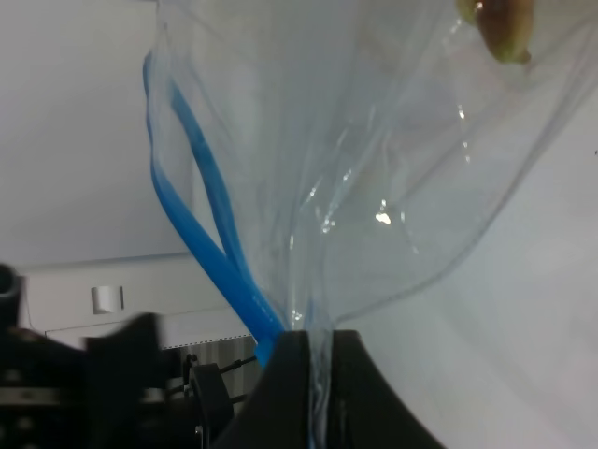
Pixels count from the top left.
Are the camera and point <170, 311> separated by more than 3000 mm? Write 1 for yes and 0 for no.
0
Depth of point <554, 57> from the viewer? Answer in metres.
0.195
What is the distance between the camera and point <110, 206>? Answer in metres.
0.932
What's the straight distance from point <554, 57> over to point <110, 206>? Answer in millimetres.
836
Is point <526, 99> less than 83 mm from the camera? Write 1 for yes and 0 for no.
0
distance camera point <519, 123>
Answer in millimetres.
210
